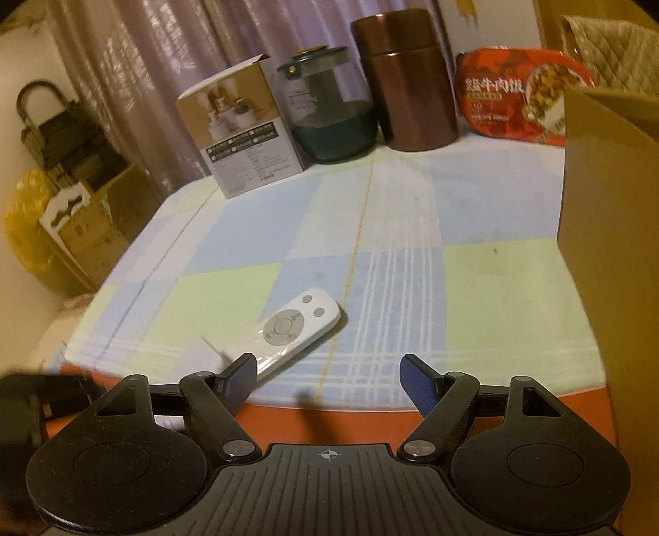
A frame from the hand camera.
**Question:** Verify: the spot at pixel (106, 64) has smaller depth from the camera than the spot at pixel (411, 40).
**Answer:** nope

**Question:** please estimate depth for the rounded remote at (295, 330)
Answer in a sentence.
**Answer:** It's about 20.7 centimetres away.

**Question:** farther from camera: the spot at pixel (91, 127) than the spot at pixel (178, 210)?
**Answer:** yep

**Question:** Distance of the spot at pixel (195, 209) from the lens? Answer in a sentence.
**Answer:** It's about 47.8 centimetres away.

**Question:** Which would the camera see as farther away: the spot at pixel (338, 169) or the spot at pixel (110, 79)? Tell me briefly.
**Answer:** Looks like the spot at pixel (110, 79).

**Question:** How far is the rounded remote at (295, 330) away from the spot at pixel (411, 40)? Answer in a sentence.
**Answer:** My estimate is 34.8 centimetres.

